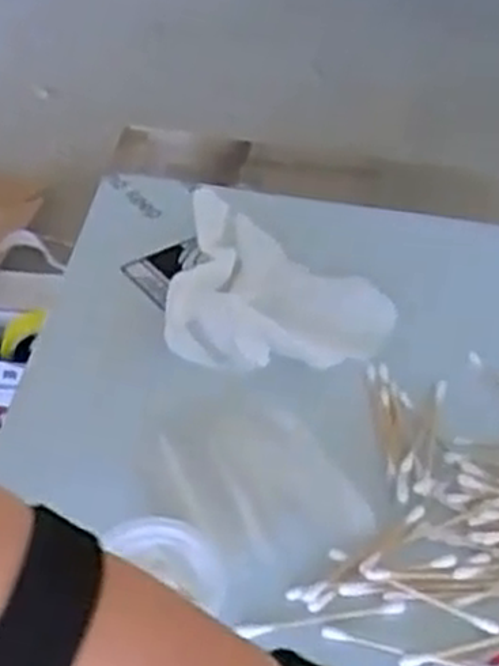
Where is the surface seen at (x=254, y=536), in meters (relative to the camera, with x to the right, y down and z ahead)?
(0.002, 0.088, 0.453)

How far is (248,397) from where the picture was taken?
0.505m

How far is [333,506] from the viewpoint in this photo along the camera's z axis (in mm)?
466

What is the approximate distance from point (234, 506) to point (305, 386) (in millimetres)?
79

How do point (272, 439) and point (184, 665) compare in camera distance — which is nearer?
point (184, 665)

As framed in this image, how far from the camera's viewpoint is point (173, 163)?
676 mm

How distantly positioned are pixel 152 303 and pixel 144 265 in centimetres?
2.6

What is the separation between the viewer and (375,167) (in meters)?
0.681

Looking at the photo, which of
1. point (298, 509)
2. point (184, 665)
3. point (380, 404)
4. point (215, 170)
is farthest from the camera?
point (215, 170)

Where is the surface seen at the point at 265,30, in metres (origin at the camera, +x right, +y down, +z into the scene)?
(0.029, -0.534, 1.741)

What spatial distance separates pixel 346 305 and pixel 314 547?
0.156 meters

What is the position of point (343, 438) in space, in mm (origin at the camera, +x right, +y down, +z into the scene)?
(44, 49, 490)

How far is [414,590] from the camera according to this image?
0.437m

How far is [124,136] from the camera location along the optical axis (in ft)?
2.298

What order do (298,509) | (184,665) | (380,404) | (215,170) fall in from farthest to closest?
1. (215,170)
2. (380,404)
3. (298,509)
4. (184,665)

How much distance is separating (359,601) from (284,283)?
0.193m

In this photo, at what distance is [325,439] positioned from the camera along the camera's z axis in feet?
1.603

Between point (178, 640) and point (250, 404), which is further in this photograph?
point (250, 404)

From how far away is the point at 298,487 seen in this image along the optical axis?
0.469m

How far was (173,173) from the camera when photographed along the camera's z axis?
665 millimetres

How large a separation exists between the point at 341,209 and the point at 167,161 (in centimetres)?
12.4

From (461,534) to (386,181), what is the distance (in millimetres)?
286

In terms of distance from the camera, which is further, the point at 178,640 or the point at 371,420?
the point at 371,420
